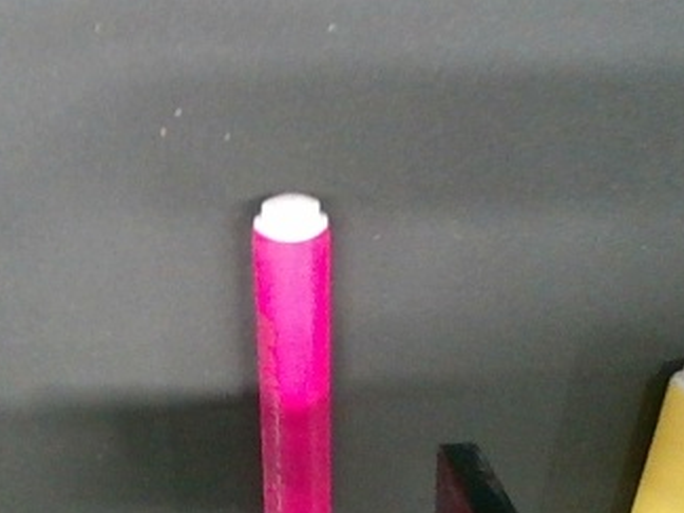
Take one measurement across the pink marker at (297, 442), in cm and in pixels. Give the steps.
Actual span ≈ 1.5 cm
Edge pixels: (262, 442), (330, 442)
Span in pixels = 330 - 262 = 68 px
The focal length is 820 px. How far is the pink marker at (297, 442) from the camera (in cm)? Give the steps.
Depth = focal length × actual span / span in pixels = 820 × 1.5 / 68 = 18.1 cm
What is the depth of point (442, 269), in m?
0.181
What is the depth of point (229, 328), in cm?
18.2
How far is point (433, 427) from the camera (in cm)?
19.2
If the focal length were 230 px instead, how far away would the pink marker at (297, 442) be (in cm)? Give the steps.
Depth = focal length × actual span / span in pixels = 230 × 1.5 / 68 = 5.1 cm
